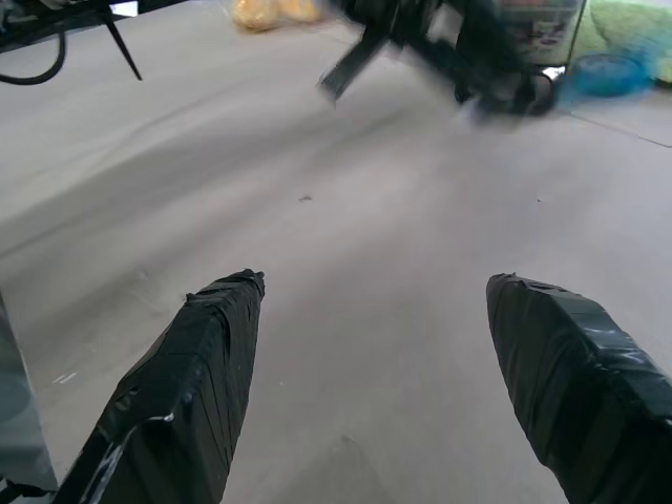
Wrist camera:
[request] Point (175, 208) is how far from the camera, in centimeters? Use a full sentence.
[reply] Looking through the camera, point (175, 208) is about 26.7 centimeters away.
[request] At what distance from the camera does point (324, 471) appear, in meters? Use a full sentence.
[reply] The estimated depth of point (324, 471) from the camera is 0.143 meters.
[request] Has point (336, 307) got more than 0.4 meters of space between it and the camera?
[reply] no
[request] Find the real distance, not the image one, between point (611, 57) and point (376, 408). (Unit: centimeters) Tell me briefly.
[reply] Straight-line distance, point (611, 57) to point (376, 408): 34.3 centimeters.
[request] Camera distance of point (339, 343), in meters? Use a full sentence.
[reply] Looking through the camera, point (339, 343) is about 0.179 meters away.
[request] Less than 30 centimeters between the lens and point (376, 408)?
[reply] yes
